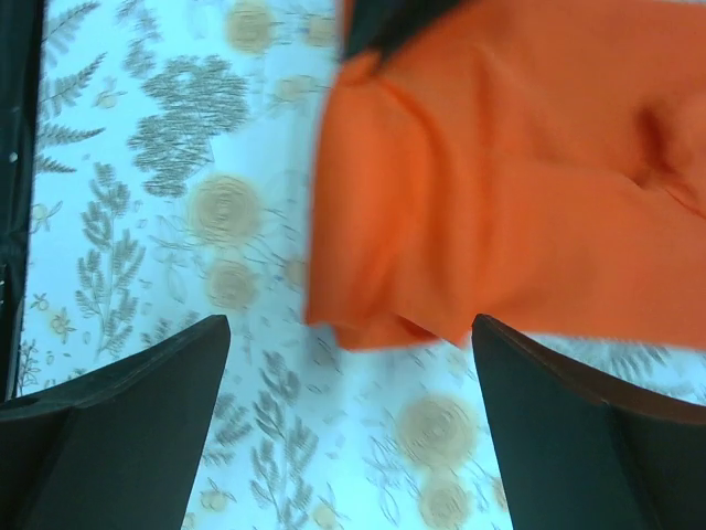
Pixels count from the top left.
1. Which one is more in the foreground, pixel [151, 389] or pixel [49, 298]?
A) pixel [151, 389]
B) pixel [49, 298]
A) pixel [151, 389]
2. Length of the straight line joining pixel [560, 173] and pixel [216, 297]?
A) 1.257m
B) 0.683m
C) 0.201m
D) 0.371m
C) 0.201m
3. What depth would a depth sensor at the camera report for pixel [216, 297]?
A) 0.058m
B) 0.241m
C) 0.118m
B) 0.241m
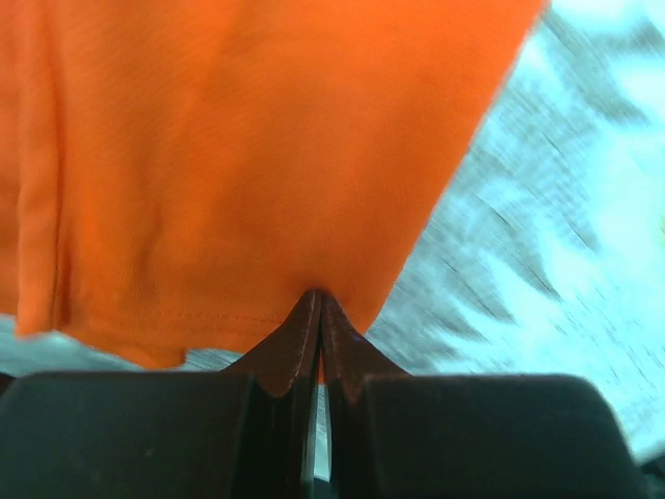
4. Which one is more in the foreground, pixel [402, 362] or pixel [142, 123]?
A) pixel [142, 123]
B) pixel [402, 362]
A) pixel [142, 123]
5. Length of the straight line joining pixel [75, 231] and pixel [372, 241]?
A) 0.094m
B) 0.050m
A) 0.094m
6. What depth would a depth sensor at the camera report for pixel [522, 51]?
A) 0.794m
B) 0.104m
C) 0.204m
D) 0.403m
B) 0.104m
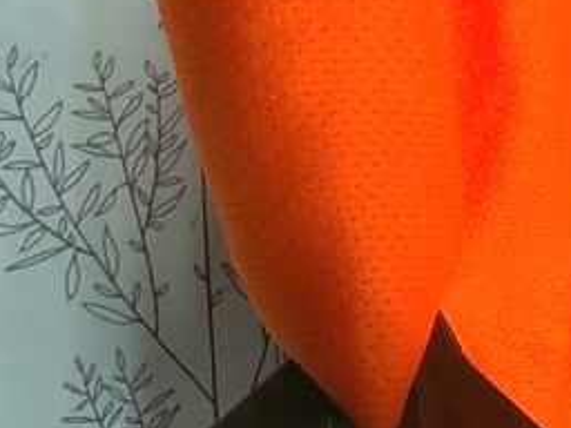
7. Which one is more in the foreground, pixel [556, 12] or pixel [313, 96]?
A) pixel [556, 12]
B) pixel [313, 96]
B) pixel [313, 96]
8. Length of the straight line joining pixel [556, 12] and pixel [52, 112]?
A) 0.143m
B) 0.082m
B) 0.082m
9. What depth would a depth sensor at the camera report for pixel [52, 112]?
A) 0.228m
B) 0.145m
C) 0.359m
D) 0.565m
B) 0.145m
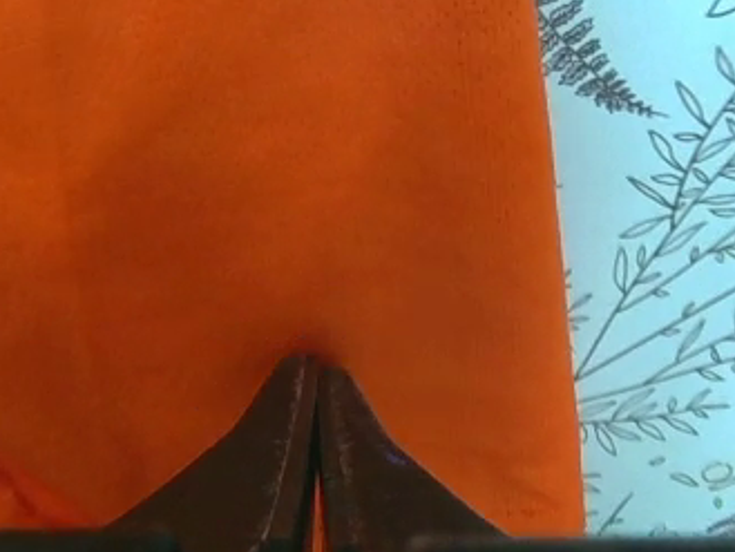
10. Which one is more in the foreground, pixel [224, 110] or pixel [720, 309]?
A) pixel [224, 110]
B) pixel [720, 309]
A) pixel [224, 110]
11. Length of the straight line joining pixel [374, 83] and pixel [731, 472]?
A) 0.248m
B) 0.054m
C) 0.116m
C) 0.116m
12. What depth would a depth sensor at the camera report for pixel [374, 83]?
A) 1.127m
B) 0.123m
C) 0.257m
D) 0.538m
B) 0.123m
